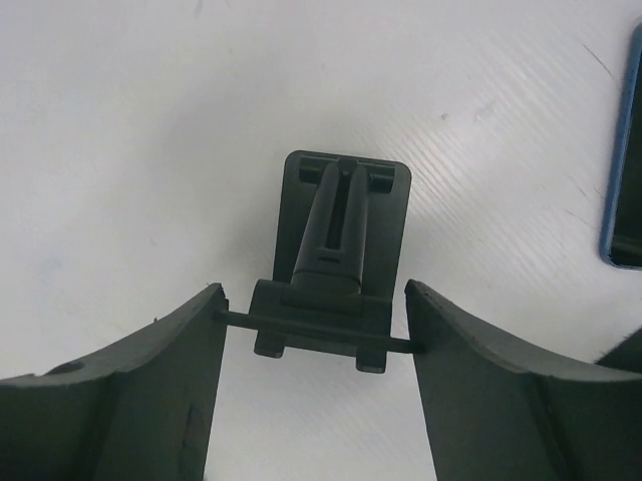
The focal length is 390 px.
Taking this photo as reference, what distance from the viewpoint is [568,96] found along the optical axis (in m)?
0.234

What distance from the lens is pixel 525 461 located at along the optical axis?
68 mm

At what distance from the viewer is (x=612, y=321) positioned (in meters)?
0.244

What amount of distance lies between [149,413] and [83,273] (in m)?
0.247

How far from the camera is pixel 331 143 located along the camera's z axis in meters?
0.254

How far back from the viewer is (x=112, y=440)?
0.066m

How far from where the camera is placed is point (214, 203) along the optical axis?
10.53 inches

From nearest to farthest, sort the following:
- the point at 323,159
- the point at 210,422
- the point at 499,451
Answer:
the point at 499,451
the point at 210,422
the point at 323,159

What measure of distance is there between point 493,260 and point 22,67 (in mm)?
349

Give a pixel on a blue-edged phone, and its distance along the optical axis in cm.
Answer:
[627, 150], 22.8 cm

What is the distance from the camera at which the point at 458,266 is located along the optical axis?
0.252 meters

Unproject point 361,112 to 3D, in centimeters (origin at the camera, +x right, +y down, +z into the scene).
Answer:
(2.5, -8.5, 25.0)

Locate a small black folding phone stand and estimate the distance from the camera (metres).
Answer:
[346, 221], 0.162 metres

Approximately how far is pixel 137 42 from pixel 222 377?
0.239m

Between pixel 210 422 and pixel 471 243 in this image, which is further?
pixel 471 243

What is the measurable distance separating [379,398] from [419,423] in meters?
0.032

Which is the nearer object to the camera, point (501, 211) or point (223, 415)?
point (501, 211)

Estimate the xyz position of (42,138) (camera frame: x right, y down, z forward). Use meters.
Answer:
(-0.200, -0.077, 0.277)

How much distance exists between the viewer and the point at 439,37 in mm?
240
